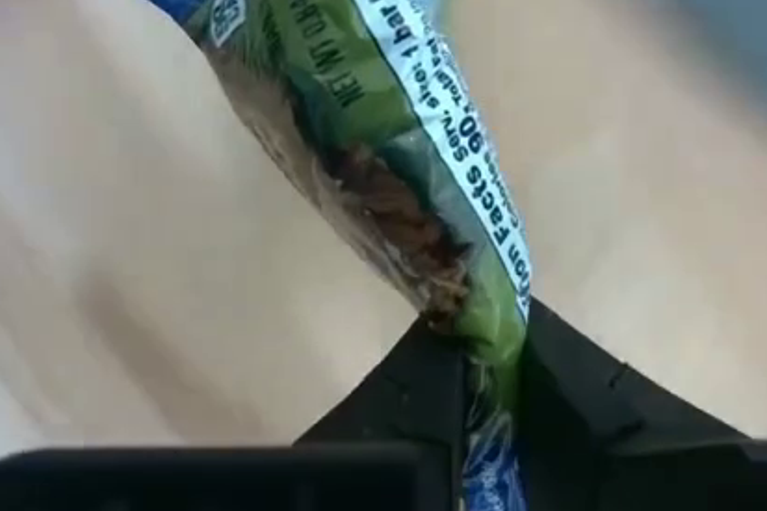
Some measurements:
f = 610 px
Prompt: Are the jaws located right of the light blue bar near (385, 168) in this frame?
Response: Yes

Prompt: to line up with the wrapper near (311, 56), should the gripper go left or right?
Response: left

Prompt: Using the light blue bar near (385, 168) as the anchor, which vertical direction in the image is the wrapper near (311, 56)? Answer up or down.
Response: up

